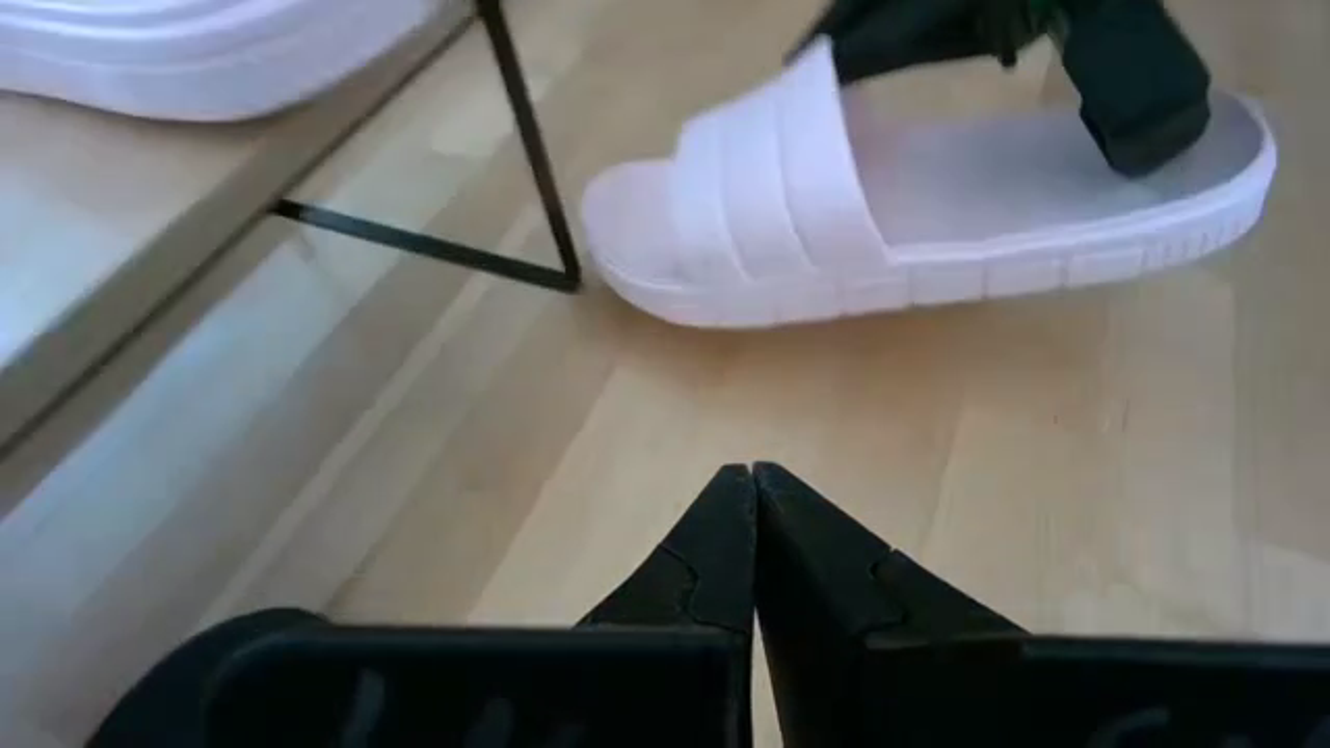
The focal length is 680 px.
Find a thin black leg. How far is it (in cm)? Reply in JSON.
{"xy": [562, 279], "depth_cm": 32.8}
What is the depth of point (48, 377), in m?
0.131
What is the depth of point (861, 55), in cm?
25.2
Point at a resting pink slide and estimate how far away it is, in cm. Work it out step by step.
Position in the image: (819, 215)
Edges: (582, 208), (1266, 123)
Apparent span = √((1266 - 582)² + (208 - 123)²) = 689 px
Actual span ≈ 24.1 cm
Depth = focal length · actual span / apparent span = 680 · 24.1 / 689 = 23.8 cm
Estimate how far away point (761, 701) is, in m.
0.212
